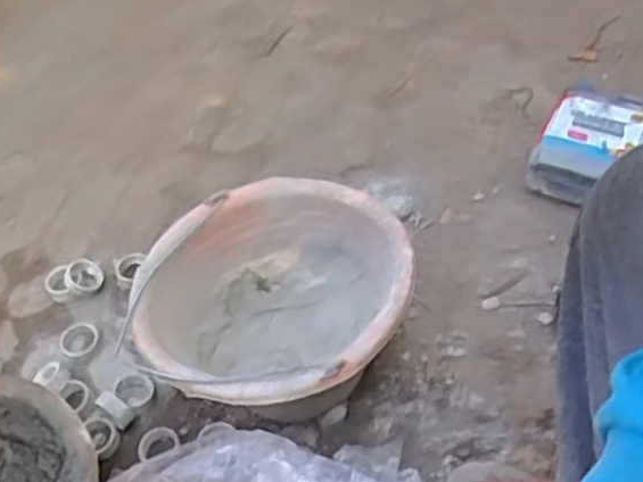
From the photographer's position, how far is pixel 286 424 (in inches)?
33.97

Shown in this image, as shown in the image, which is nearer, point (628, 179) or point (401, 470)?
point (628, 179)

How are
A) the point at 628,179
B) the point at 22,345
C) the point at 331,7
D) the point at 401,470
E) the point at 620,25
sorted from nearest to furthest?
the point at 628,179, the point at 401,470, the point at 22,345, the point at 620,25, the point at 331,7

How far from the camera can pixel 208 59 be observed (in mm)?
1250

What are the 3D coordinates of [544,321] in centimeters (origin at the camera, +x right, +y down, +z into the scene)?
(24.9, 9.0, 91.0)

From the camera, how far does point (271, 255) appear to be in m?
0.90

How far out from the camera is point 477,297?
3.025ft

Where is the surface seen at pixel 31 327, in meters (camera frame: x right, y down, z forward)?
(-0.336, 0.101, 0.979)

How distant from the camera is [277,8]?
51.92 inches

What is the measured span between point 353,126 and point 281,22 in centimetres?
29.7

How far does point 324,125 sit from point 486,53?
264mm

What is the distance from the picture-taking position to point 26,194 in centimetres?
111.0

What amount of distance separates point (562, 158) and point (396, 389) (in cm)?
33.4

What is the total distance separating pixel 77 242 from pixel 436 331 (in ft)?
1.55

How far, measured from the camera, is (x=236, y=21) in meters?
1.31

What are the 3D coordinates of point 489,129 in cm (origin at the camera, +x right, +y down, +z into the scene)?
(22.7, -15.1, 110.1)

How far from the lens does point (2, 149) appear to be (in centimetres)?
117.3

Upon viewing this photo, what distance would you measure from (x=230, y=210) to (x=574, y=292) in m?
0.42

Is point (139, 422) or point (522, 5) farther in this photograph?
point (522, 5)

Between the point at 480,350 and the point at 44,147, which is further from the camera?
the point at 44,147

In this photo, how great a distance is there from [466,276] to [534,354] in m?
0.12

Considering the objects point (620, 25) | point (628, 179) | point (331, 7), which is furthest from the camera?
point (331, 7)

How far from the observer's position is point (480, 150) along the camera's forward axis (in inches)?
42.31
